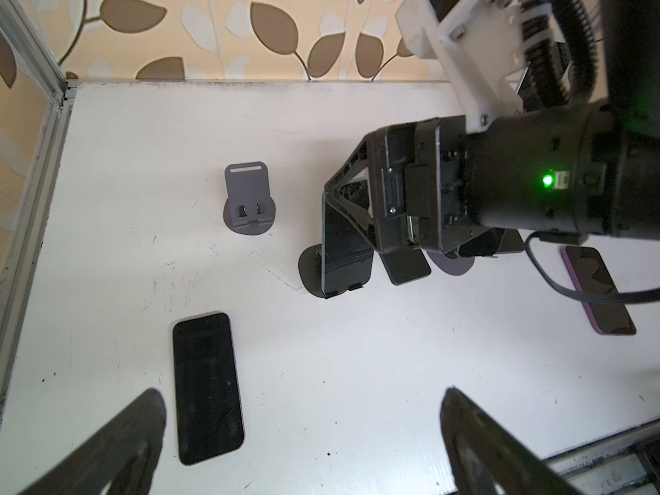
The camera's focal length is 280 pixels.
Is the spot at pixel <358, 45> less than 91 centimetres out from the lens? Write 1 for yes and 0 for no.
1
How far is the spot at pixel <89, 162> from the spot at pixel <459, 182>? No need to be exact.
54 centimetres
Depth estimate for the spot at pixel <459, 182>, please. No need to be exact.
16 centimetres
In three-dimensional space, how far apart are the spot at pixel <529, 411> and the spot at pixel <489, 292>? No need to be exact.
16 centimetres
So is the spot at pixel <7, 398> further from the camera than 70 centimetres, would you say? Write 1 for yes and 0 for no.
0
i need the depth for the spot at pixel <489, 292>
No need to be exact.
47 centimetres
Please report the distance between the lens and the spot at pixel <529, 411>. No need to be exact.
40 centimetres
